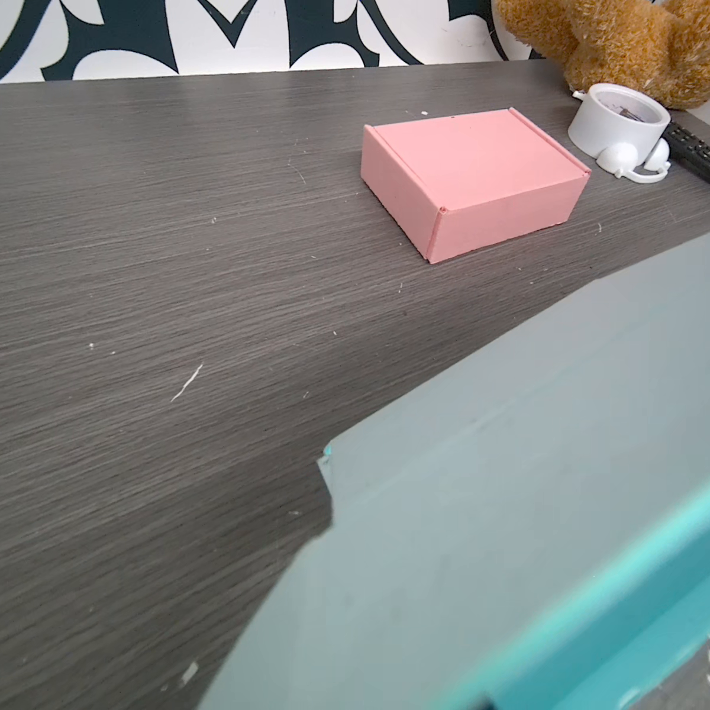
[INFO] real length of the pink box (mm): 172
